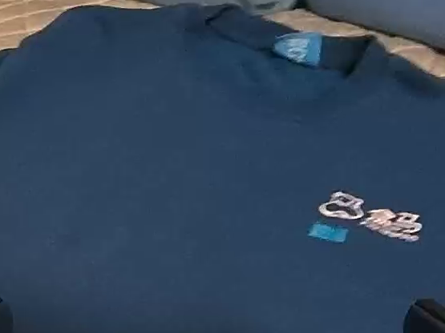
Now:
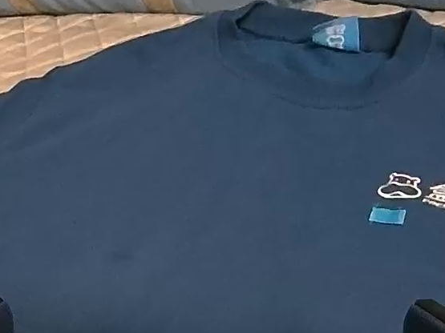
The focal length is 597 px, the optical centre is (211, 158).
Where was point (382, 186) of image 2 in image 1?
[325, 204]
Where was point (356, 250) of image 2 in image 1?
[296, 263]
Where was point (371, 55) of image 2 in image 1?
[328, 73]
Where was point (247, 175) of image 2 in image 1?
[198, 177]
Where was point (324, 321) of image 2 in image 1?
[261, 326]
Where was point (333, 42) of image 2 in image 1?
[293, 55]
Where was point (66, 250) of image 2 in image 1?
[19, 229]
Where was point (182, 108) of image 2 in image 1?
[141, 101]
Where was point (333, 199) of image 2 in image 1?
[279, 211]
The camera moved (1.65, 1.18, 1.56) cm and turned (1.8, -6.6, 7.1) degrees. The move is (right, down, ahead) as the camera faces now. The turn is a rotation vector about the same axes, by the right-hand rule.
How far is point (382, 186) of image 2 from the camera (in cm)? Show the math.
Same point in image 1: (325, 204)
Lens distortion: too large to triangulate
Depth by eye ≈ 34.6 cm
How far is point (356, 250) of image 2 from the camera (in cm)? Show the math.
Same point in image 1: (296, 263)
Lens distortion: too large to triangulate
Depth by eye ≈ 30.3 cm
